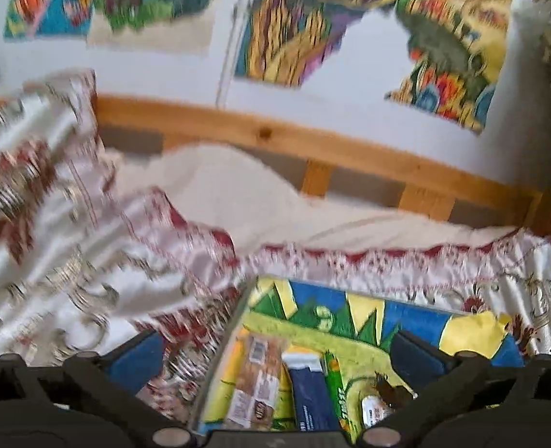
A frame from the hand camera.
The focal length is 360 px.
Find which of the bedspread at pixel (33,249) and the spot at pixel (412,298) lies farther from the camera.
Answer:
The spot at pixel (412,298)
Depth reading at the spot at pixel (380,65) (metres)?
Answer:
About 0.616 m
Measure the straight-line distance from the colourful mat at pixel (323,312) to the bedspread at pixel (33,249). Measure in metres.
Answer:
About 0.368 m
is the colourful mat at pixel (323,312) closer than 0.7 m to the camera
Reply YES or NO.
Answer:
YES
